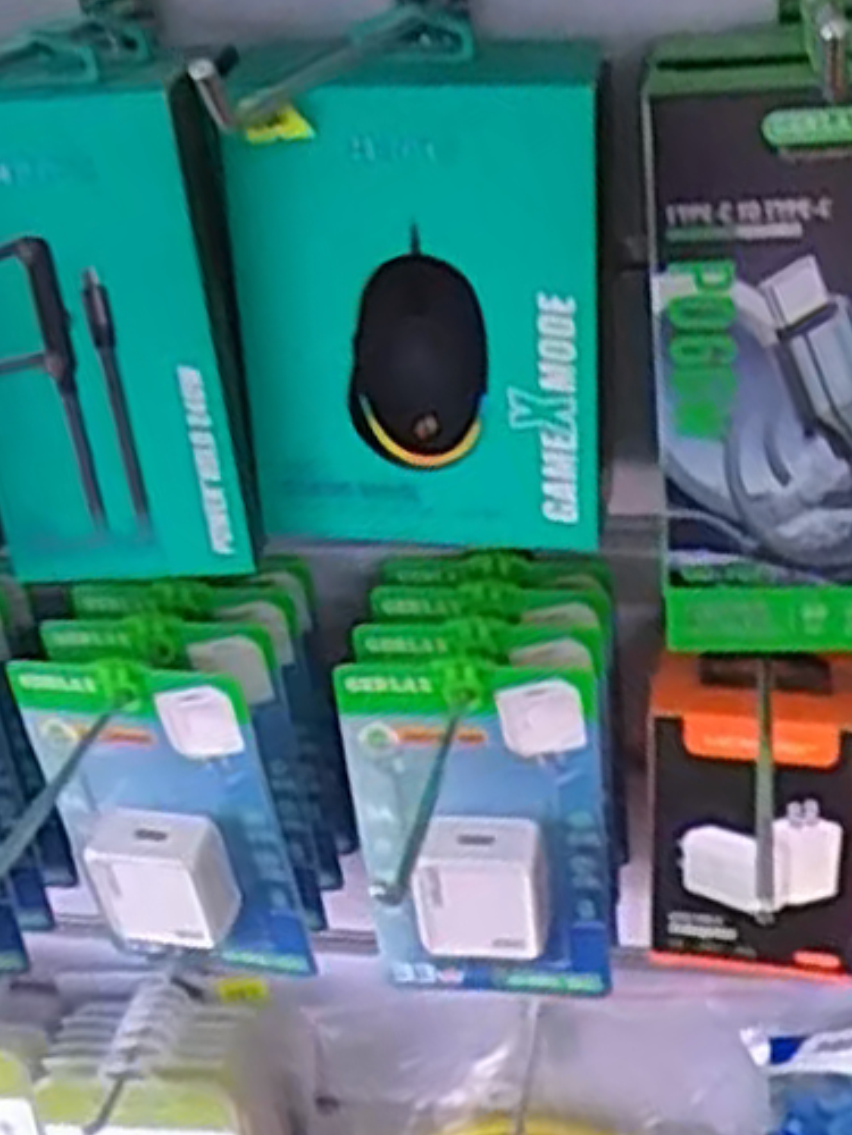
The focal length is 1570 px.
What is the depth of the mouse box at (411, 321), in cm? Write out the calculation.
Edges: (456, 24), (453, 547)
Actual size ≈ 17.0 cm
Size in the image = sqrt((456 - 453)^2 + (547 - 24)^2) = 523 px
Depth = focal length * actual size / size in the image = 1570 * 17.0 / 523 = 51.0 cm
